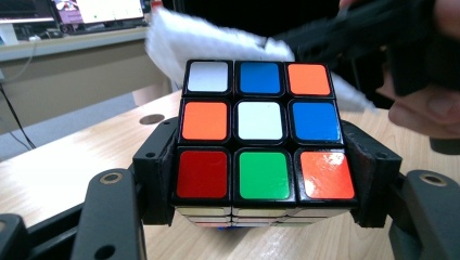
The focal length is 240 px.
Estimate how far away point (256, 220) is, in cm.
9.0
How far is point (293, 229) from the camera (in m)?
0.222
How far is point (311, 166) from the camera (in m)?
0.080
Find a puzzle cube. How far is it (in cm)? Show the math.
Pixel: (260, 134)
Endpoints: (177, 142), (343, 142)
Size in pixels = 343 − 177 = 166 px
Actual size ≈ 6.0 cm
Depth = focal length × actual size / size in pixels = 240 × 6.0 / 166 = 8.7 cm
